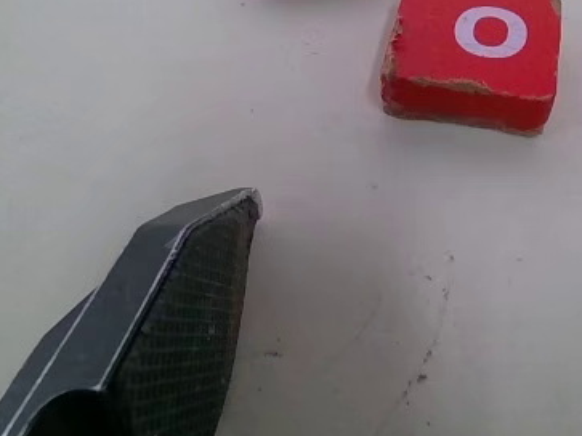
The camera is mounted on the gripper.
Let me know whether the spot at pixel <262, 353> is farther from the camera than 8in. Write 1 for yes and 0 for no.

0

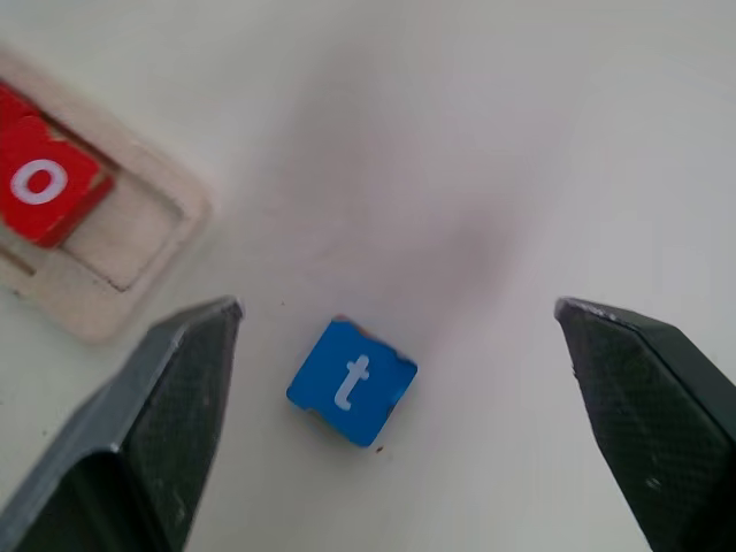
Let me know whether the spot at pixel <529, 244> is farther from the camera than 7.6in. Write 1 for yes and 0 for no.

0

